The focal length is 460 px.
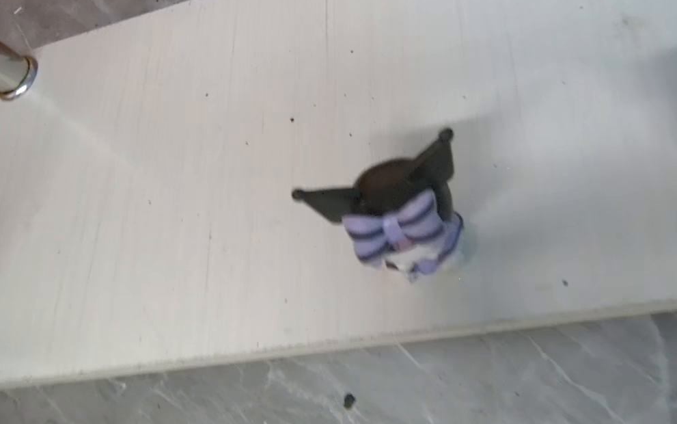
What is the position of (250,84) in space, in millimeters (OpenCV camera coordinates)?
(-43, -61, 252)

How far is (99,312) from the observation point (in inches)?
9.36

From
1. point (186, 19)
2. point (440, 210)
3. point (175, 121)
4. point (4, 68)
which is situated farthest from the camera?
point (4, 68)

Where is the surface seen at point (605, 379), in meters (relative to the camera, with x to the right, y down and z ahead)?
(0.124, 0.073, 0.193)

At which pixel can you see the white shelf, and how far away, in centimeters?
(195, 159), 24.9 centimeters

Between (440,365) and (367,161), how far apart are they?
0.339ft

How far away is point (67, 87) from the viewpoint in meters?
0.311

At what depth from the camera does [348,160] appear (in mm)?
212

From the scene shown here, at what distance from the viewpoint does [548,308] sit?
0.155m

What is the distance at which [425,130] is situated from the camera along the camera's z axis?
0.661ft

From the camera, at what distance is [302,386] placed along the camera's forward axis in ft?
0.828

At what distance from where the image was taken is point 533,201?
0.171 meters

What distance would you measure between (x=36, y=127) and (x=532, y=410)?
1.039 ft

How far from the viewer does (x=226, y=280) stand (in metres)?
0.216

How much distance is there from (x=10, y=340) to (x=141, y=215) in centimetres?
8.6

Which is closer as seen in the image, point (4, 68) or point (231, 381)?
point (231, 381)

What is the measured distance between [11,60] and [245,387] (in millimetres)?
235

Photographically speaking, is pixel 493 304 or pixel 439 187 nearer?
pixel 439 187
